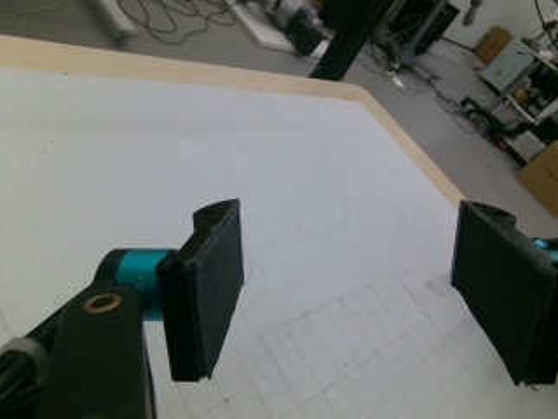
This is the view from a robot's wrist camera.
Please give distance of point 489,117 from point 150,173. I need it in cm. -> Roughly 346 cm.
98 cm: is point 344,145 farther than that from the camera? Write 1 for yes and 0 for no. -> 0
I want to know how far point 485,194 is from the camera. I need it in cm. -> Around 220 cm.
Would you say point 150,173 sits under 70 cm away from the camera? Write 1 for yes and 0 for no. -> 1
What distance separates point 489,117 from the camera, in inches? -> 122 in.
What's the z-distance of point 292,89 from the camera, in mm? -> Roughly 527 mm from the viewpoint.
